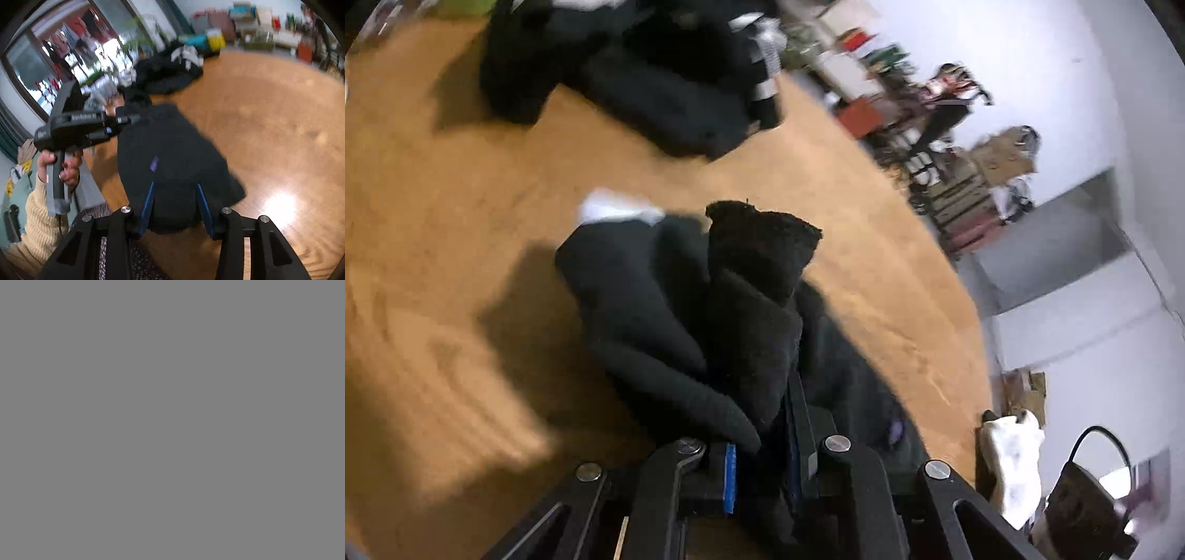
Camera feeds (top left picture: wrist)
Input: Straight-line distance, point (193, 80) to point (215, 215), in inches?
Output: 14.8 in
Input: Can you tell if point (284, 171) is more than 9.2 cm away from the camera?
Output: Yes
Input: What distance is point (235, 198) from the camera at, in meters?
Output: 0.134 m
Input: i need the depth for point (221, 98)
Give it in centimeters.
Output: 26.1 cm
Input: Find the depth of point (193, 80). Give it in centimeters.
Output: 35.5 cm
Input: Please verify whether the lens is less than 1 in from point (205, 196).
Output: No
